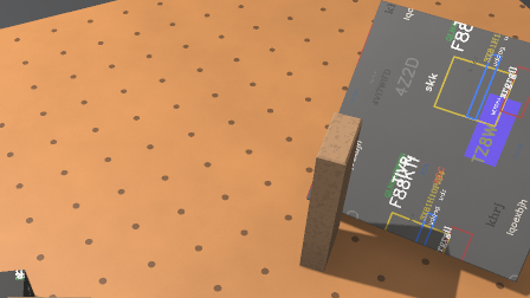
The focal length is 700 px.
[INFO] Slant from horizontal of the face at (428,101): 44 deg
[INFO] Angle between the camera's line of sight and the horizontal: 47 deg
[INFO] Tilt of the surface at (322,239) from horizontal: 90 deg
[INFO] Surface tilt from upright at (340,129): 90 deg
